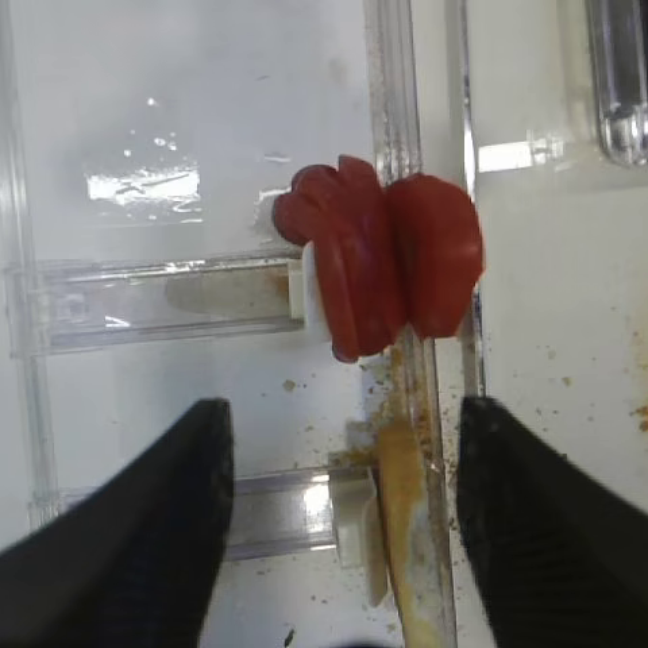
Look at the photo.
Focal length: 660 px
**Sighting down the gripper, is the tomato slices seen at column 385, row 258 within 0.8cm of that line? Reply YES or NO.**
NO.

